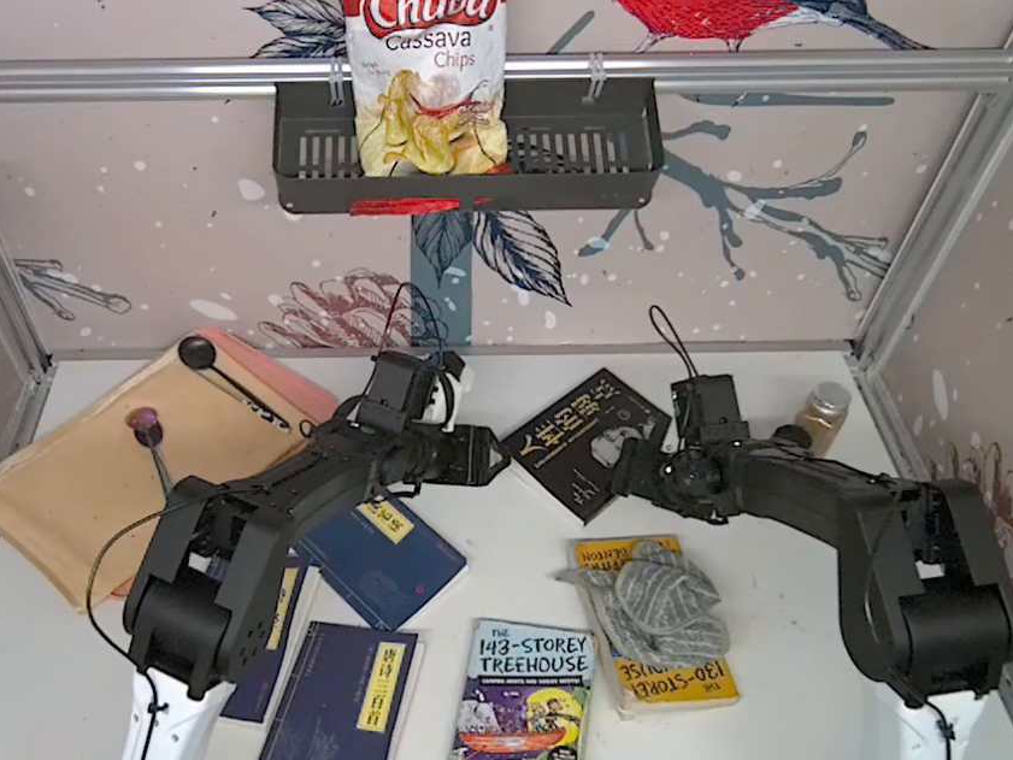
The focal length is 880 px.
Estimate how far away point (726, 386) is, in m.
0.866
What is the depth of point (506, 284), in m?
1.220
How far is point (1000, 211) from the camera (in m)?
1.016
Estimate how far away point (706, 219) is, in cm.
114.9
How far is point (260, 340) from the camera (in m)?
1.263
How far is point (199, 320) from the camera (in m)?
1.243
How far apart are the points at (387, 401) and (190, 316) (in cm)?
49.2
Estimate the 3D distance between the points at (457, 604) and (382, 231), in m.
0.492
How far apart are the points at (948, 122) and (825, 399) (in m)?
0.364
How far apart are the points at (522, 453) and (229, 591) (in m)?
0.556
